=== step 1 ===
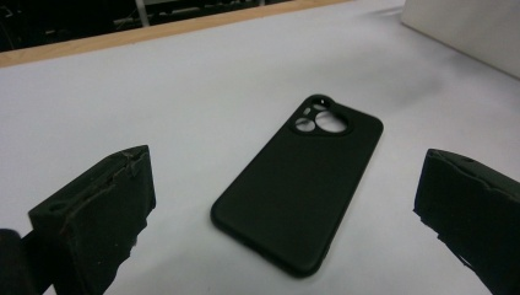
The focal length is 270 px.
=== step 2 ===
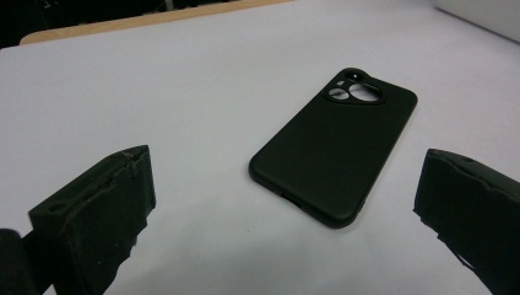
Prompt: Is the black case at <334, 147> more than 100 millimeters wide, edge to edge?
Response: No.

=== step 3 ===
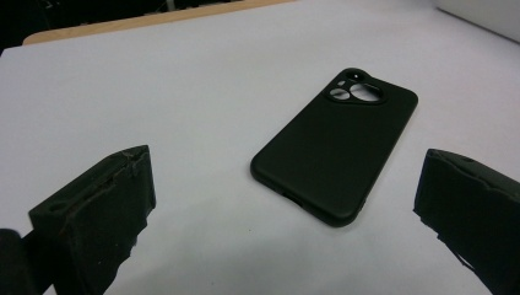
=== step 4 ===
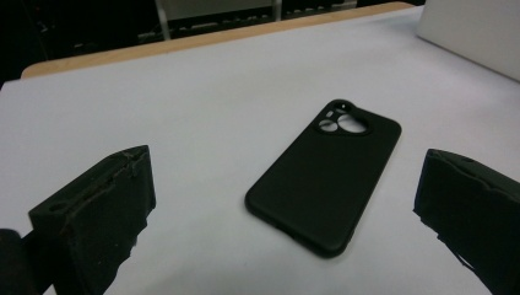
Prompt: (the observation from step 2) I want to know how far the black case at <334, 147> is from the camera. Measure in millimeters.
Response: 194 millimeters.

